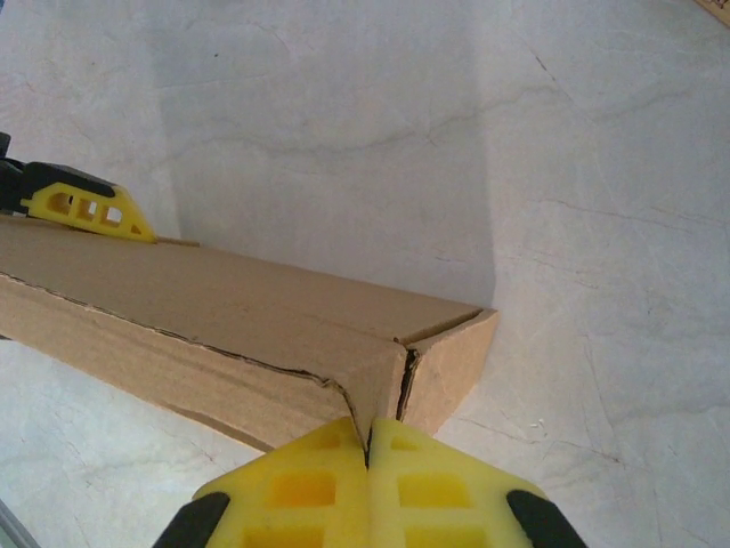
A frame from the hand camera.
**Question:** Is it the spot at pixel <74, 521> or the spot at pixel <593, 501> that's closer to the camera?
**Answer:** spot at pixel <593, 501>

**Question:** What's the as-the-crow-flies distance from the spot at pixel <593, 501> to the spot at pixel <74, 521>, in inches? No need to be exact.
**Answer:** 14

**Question:** Straight-line distance, the spot at pixel <478, 288> to the spot at pixel <368, 462>, in inches? No need to be exact.
**Answer:** 7

**Question:** Which one is more in the foreground, the spot at pixel <368, 462> or the spot at pixel <478, 288>?
**Answer:** spot at pixel <368, 462>

